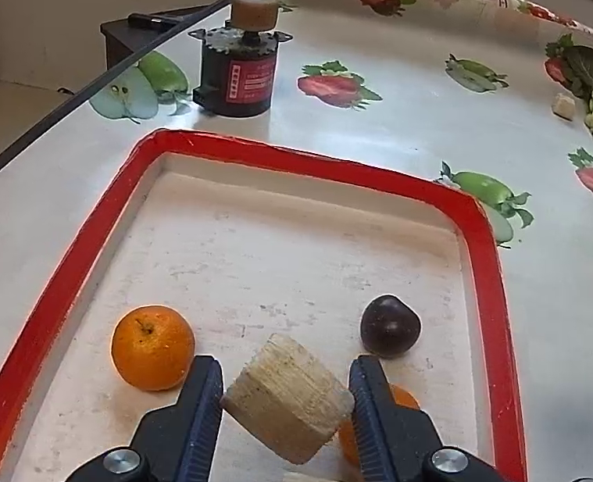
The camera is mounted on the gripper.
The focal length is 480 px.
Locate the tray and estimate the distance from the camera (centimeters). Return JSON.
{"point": [494, 294], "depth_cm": 23.0}
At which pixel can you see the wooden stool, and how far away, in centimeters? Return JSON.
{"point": null, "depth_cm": null}
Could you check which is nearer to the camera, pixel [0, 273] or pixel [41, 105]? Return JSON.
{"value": "pixel [0, 273]"}
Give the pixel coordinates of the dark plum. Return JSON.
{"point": [389, 324]}
